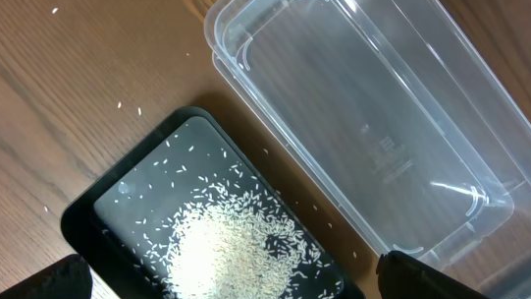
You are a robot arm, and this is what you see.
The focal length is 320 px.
From the end effector fingertips to the black tray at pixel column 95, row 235 it is 11.5 inches.
